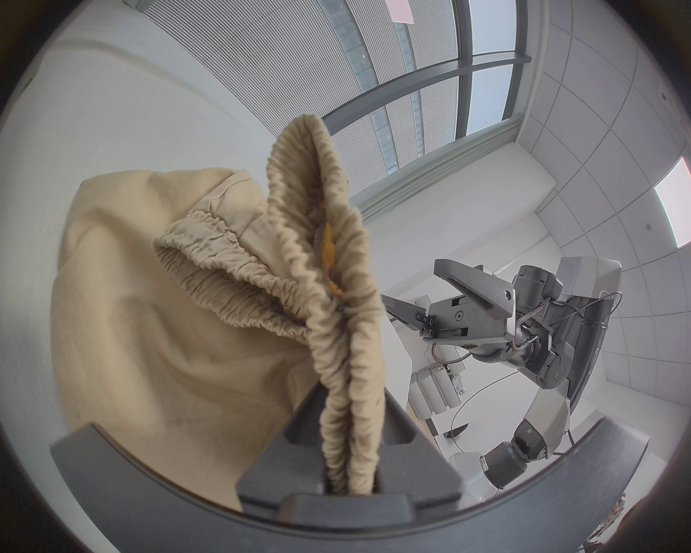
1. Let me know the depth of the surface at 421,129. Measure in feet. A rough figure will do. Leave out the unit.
4
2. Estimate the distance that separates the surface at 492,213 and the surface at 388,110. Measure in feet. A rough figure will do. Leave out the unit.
5
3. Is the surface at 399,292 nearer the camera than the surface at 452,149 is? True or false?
False.
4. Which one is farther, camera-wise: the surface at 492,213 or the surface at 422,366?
surface at 422,366
